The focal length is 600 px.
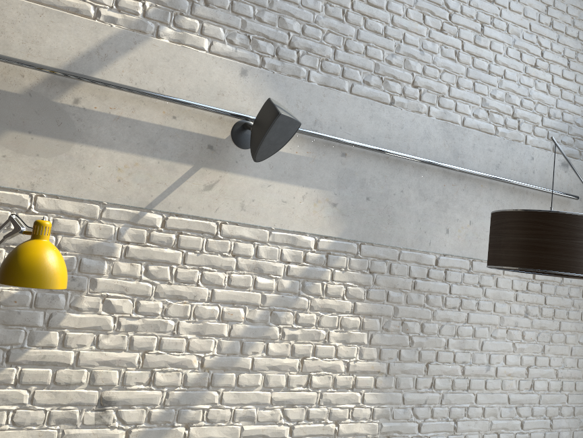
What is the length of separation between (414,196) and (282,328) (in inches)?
42.5

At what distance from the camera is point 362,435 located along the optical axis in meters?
3.22

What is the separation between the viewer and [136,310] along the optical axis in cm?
267

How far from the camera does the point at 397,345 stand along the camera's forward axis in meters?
3.33

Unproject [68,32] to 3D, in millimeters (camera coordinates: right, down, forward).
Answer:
(-956, -800, 2532)

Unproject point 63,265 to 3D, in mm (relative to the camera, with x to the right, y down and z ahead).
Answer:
(-695, 141, 1849)

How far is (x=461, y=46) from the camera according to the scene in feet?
11.8

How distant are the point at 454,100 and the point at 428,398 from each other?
5.73 ft

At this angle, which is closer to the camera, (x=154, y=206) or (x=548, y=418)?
(x=154, y=206)

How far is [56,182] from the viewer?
98.9 inches

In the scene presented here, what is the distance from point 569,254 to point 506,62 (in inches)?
65.1

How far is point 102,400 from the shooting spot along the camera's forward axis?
260 cm

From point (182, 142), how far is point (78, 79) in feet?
1.72

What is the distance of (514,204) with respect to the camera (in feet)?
12.4

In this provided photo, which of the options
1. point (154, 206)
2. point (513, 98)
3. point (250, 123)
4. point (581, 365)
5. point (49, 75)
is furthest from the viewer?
point (581, 365)

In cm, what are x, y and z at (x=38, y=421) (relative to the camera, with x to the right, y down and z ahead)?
(-102, 81, 249)

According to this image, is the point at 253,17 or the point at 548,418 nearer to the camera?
the point at 253,17

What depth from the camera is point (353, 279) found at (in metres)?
3.20

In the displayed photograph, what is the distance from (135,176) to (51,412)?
3.37ft

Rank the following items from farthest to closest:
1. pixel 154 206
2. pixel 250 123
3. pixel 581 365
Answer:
pixel 581 365, pixel 250 123, pixel 154 206

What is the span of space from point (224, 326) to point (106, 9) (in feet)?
5.05

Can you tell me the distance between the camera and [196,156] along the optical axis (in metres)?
2.80

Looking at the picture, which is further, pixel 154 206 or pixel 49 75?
pixel 154 206
